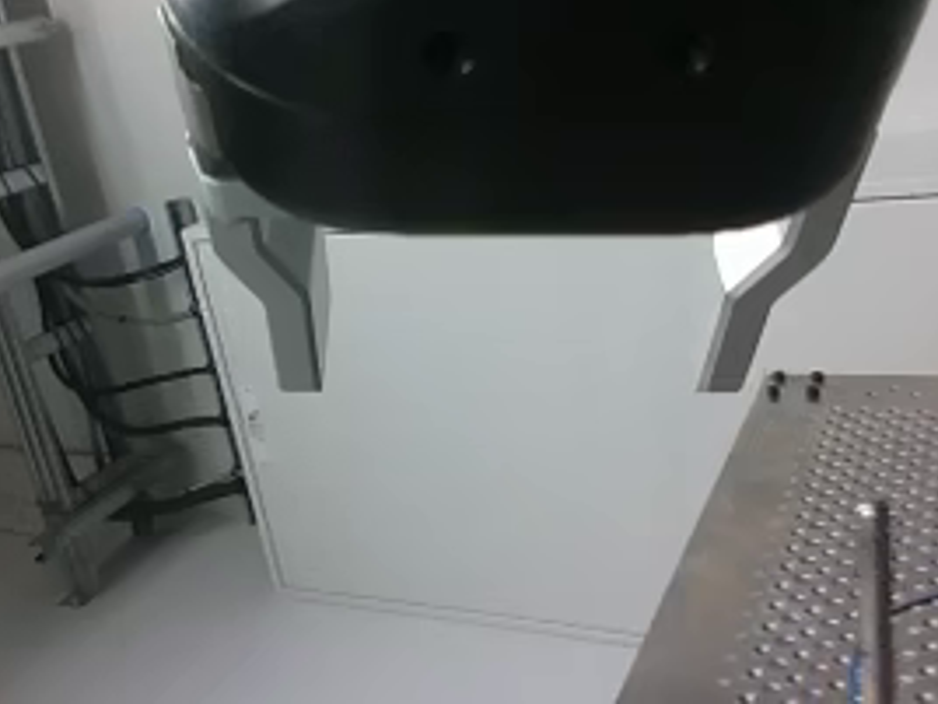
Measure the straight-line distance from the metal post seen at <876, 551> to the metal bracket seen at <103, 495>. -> 1869 millimetres
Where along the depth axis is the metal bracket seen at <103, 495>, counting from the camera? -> 2062 millimetres
